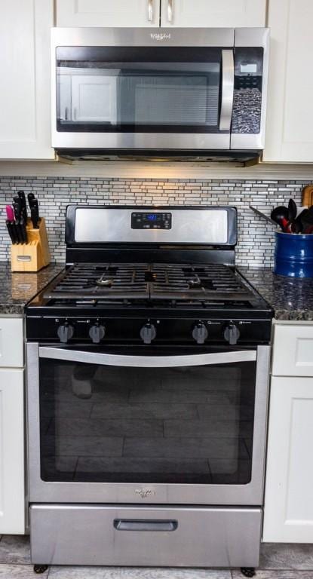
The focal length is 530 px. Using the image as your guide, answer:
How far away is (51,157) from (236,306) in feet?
2.99

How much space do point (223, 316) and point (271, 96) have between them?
34.7 inches

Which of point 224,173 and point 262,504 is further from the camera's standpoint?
point 224,173

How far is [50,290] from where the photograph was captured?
5.68 ft

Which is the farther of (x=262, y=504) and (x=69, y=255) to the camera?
(x=69, y=255)

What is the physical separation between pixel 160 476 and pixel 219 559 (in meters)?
0.34

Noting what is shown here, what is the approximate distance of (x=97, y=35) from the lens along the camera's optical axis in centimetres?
184

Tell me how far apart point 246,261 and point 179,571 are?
49.4 inches

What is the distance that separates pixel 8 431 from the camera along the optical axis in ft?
5.50

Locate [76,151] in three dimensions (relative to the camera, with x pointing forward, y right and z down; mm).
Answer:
(1930, -290, -503)

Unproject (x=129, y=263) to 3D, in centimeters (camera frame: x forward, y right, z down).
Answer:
(223, -11, -11)

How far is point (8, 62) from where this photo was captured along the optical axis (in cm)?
193

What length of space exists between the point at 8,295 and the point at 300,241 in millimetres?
1114

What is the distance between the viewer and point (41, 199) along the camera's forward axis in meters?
2.31

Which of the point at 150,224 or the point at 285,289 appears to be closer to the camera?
the point at 285,289

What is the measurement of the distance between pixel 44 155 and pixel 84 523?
1.29 metres

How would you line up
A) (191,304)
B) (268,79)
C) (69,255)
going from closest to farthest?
(191,304) → (268,79) → (69,255)

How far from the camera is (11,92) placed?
194 cm

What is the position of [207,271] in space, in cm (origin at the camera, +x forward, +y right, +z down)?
(211, 20, -7)

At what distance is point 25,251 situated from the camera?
6.91 ft

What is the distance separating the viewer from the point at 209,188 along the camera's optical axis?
2303 mm

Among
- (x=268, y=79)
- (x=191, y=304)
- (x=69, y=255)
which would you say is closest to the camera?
(x=191, y=304)

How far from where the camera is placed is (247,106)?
186cm
